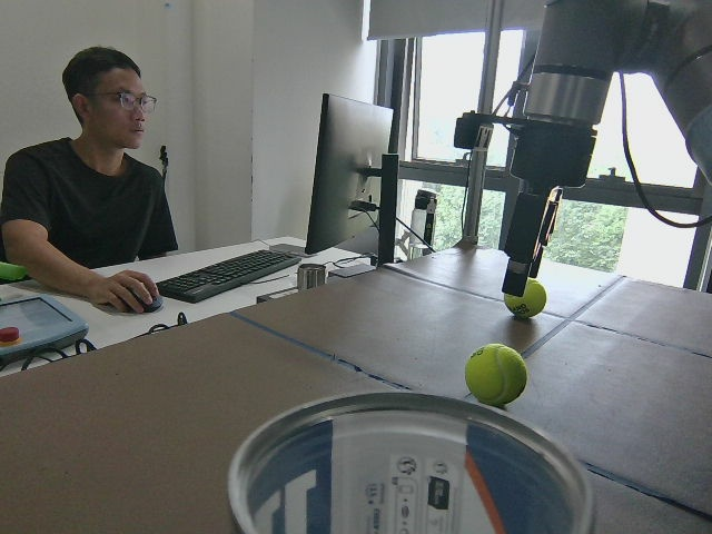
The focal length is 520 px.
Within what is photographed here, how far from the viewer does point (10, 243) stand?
3.830 ft

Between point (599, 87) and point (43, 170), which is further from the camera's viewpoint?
point (43, 170)

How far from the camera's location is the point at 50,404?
1.724ft

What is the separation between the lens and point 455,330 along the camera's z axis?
791 mm

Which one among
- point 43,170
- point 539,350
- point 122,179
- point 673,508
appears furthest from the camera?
point 122,179

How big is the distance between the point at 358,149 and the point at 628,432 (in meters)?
0.828

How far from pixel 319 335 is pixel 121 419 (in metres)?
0.298

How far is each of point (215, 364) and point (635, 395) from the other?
50.9 centimetres

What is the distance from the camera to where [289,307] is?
2.776ft

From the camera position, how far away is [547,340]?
30.45 inches

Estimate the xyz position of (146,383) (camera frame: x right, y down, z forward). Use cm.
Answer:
(-23.5, 12.7, 58.0)

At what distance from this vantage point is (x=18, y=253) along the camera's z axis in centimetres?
115.4

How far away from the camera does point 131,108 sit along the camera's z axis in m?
1.327

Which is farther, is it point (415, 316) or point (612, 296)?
point (612, 296)

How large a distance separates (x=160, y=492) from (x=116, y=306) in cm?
74.3

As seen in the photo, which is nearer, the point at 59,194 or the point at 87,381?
the point at 87,381

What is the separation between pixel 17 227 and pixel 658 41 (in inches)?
50.22

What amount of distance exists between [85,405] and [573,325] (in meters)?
0.707

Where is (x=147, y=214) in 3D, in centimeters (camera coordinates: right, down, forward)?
(-61.3, -16.4, 151.7)

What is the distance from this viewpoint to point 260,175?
2.420 m

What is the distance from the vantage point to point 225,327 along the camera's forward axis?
74.6cm

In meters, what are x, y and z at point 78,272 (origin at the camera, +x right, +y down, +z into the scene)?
(-0.602, 0.004, 1.120)

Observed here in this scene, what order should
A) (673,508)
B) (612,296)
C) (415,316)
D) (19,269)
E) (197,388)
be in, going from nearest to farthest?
(673,508)
(197,388)
(415,316)
(612,296)
(19,269)
